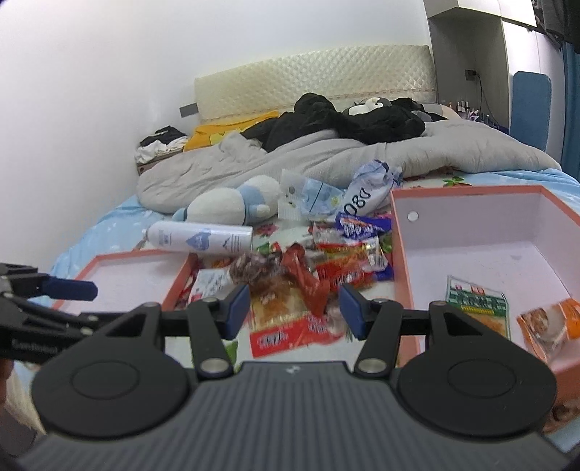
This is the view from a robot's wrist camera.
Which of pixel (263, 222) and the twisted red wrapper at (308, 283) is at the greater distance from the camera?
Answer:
pixel (263, 222)
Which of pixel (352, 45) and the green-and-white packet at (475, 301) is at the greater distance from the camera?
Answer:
pixel (352, 45)
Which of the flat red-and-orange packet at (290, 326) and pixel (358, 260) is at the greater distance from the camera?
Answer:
pixel (358, 260)
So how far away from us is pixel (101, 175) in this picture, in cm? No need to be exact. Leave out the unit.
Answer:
139
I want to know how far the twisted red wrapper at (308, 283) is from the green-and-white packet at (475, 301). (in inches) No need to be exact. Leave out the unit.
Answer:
9
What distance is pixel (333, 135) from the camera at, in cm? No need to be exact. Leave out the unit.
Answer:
89
